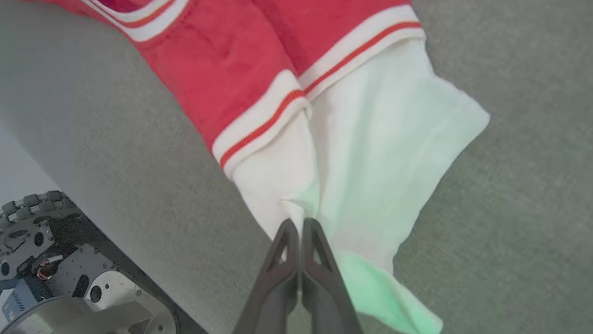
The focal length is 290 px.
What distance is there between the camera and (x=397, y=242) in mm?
141

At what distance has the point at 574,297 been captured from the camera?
12.2 cm

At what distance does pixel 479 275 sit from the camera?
0.438ft

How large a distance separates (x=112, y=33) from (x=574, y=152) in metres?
0.285

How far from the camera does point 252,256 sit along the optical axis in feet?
0.554

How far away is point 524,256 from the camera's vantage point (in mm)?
130

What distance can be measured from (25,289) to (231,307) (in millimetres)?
470

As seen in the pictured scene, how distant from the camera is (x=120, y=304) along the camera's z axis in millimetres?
359

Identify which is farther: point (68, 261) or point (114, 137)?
point (68, 261)

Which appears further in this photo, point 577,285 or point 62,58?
point 62,58

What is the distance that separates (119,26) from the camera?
17.2 cm

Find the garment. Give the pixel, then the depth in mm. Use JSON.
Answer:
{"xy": [226, 41], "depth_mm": 136}

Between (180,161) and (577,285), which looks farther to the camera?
(180,161)

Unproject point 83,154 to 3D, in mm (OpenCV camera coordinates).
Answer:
(-162, -9, 217)

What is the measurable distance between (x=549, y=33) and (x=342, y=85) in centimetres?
10.7

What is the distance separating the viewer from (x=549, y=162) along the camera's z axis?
0.133 meters

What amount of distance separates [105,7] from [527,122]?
9.40 inches

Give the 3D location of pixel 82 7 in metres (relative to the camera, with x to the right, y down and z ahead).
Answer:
(-0.150, -0.112, 0.200)
